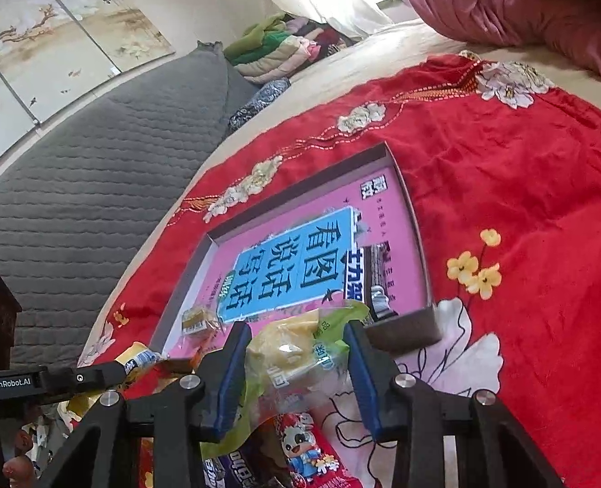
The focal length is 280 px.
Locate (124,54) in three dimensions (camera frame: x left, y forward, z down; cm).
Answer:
(101.9, 109.4, -112.2)

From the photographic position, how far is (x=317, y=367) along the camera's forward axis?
96 mm

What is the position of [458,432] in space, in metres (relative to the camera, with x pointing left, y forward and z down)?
(-0.048, 0.059, 0.056)

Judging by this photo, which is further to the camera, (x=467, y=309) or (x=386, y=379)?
(x=467, y=309)

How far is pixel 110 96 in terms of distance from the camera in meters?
0.851

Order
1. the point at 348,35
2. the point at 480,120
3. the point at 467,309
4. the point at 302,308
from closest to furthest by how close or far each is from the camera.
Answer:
the point at 467,309 → the point at 302,308 → the point at 480,120 → the point at 348,35

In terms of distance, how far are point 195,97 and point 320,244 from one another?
1319mm

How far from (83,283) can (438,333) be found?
2.732 ft

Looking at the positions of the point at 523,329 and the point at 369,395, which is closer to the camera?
the point at 369,395

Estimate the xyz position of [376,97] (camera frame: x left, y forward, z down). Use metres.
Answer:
(-0.144, 0.462, -0.279)

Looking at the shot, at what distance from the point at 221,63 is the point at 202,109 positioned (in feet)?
1.939

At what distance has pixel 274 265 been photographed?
30.0cm

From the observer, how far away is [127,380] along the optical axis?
0.561 feet

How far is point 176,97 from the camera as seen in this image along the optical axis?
111.7 cm

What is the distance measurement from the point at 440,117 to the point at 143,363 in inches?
16.59

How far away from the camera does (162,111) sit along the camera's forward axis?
1027 millimetres

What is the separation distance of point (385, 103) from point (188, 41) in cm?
196.2

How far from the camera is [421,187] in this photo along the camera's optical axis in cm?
24.7

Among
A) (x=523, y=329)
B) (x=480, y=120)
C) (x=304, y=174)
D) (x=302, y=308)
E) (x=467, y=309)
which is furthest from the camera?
(x=304, y=174)

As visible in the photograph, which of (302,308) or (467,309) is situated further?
(302,308)

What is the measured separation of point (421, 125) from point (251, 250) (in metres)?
0.278

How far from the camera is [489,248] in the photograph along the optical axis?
0.164 meters

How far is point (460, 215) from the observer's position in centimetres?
19.5
